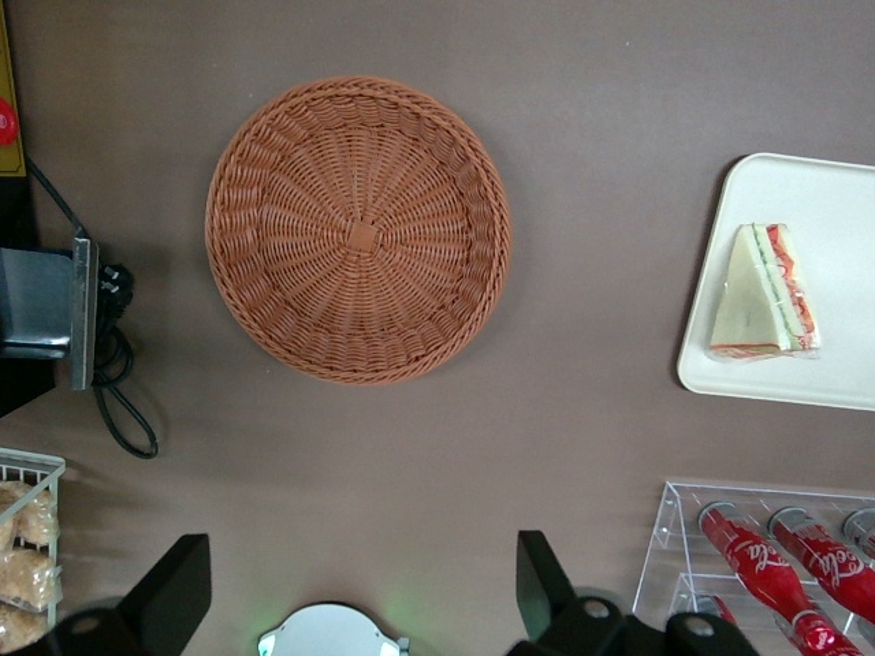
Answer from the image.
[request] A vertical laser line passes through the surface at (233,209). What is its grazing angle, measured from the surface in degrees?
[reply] 30 degrees
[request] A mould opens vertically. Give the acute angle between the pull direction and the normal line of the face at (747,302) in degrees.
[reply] 87 degrees
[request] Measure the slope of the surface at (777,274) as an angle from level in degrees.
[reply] 50 degrees
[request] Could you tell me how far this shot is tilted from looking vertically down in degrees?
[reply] 16 degrees
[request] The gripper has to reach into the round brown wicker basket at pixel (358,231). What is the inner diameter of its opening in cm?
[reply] 27.4 cm
